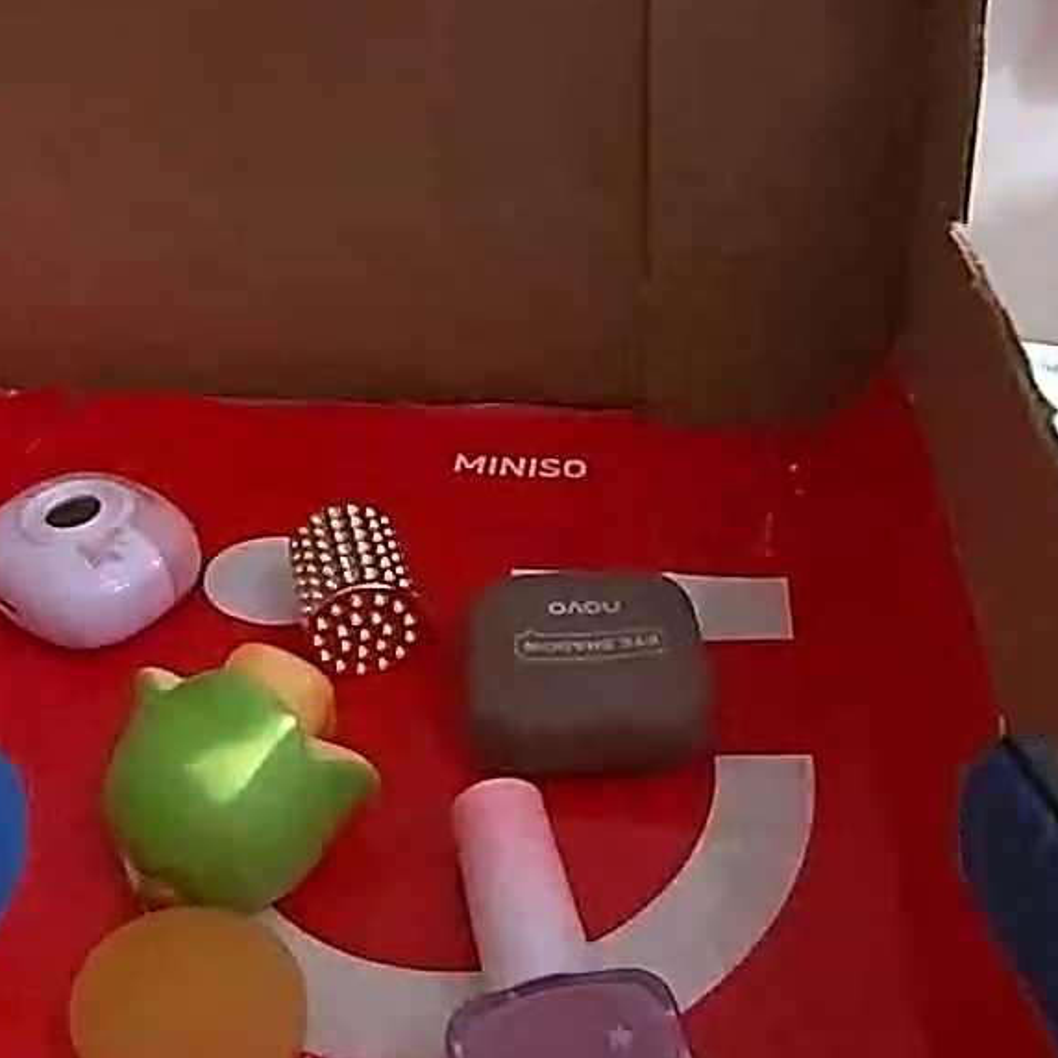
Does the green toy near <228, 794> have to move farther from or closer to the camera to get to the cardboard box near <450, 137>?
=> Farther
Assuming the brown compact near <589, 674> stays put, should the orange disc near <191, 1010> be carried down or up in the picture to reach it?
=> Up
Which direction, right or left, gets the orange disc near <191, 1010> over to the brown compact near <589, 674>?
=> Right
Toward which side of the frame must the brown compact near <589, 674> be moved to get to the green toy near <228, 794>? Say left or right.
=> Left
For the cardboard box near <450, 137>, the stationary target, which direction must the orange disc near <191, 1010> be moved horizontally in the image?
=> Right
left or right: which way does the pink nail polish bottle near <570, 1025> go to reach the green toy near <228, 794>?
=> Left
